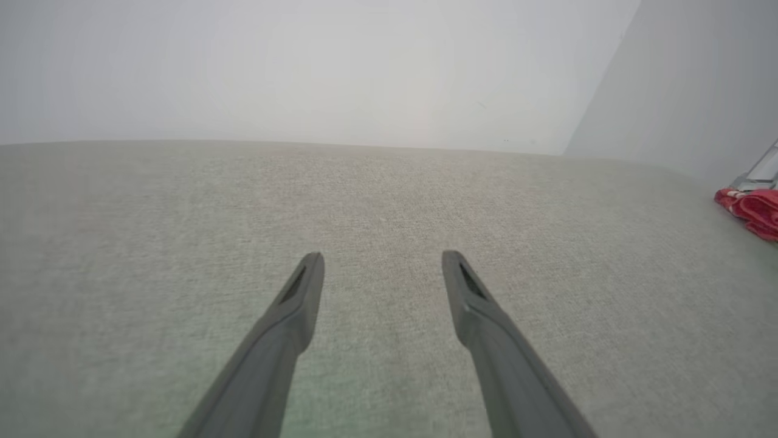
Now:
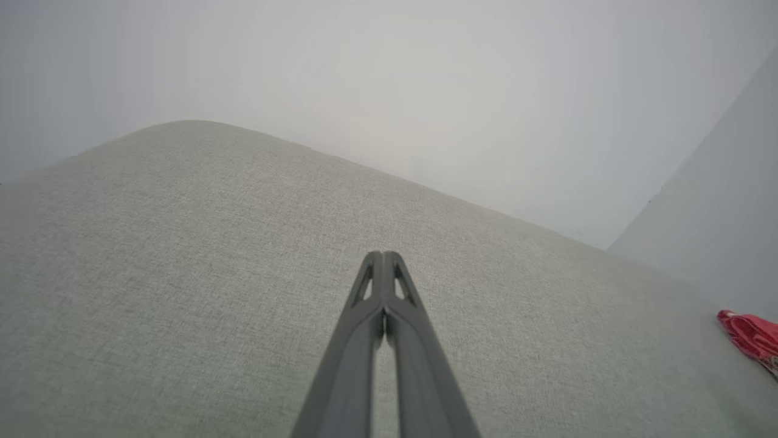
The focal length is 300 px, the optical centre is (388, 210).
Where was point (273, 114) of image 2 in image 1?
[79, 105]
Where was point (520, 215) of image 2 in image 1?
[462, 141]
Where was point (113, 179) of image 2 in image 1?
out of view
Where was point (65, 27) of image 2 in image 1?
out of view
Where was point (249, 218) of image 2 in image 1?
out of view
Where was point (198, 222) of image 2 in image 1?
out of view
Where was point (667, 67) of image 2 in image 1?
out of view
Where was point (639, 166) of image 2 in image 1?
[581, 42]
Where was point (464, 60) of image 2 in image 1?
out of view
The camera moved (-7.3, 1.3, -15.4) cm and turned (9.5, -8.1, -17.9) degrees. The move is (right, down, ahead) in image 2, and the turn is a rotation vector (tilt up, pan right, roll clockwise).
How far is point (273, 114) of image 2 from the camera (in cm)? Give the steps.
In image 1: (79, 105)
Lens distortion: too large to triangulate
Depth ≈ 64.4 cm
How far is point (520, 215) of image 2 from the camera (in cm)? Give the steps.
In image 1: (462, 141)
Lens distortion: small
Corrected for the turn = (462, 141) rotated by (-9.5, 8.1, 17.9) degrees = (517, 222)
Disparity in y = 222 − 215 = 7 px, too small to triangulate
Depth ≈ 75.6 cm
